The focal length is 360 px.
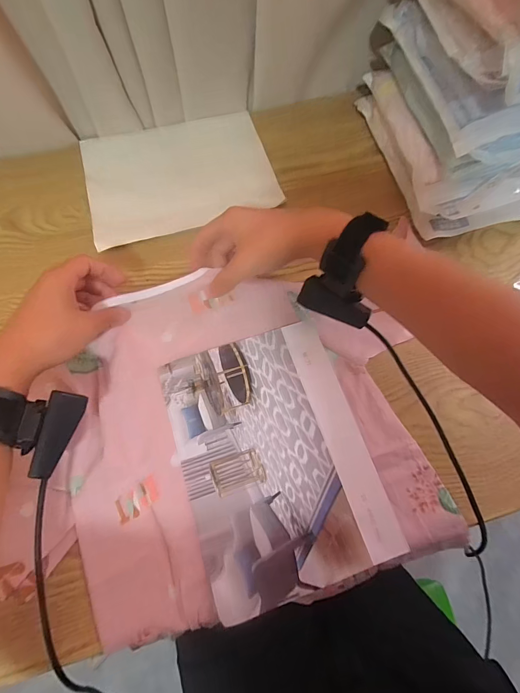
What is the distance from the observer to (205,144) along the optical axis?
516 millimetres

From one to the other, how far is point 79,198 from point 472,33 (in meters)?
0.47

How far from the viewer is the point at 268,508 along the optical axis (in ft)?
1.09

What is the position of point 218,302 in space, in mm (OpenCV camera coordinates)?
(-46, -49, 389)

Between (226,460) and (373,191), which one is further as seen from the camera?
(373,191)

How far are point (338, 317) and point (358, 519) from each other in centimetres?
19.3

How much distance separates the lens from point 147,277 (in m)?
0.43

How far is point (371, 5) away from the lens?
484 mm

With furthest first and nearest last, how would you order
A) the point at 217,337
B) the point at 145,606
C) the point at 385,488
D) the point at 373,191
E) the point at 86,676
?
the point at 86,676
the point at 373,191
the point at 217,337
the point at 385,488
the point at 145,606

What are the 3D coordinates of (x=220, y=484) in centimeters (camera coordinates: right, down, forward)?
(-3.8, 13.1, 33.8)

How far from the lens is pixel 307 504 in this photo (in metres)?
0.34

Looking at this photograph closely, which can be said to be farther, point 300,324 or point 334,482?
point 300,324

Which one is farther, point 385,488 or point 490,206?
point 490,206

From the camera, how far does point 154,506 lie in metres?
0.33

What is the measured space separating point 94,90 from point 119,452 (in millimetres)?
445

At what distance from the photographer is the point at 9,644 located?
0.30 metres

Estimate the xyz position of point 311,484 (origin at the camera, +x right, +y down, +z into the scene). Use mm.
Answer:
(50, 134, 343)

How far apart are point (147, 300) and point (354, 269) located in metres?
0.21

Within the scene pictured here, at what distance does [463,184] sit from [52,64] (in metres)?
0.49

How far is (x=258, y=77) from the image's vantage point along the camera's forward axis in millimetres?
499

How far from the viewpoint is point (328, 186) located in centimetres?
47.9

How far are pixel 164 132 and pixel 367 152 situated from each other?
0.977ft

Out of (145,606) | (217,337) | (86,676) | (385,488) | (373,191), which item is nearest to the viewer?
(145,606)
